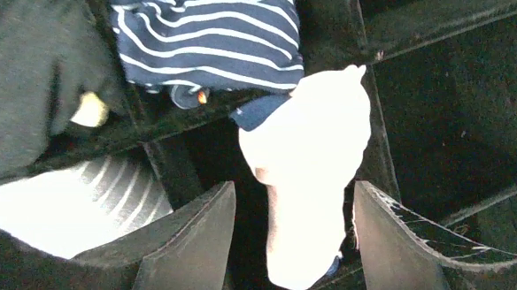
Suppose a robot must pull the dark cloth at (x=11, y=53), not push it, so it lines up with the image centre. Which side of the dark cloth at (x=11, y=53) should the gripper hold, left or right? right
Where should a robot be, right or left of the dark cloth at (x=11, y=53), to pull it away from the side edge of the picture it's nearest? right
